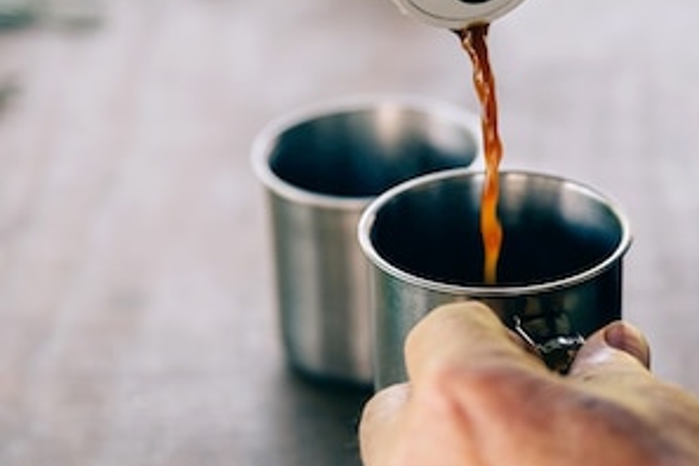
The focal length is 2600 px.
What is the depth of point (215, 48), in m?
1.141
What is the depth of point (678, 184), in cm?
102.0
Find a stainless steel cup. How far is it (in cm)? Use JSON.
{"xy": [333, 210], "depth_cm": 82.8}
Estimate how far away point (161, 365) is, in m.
0.897
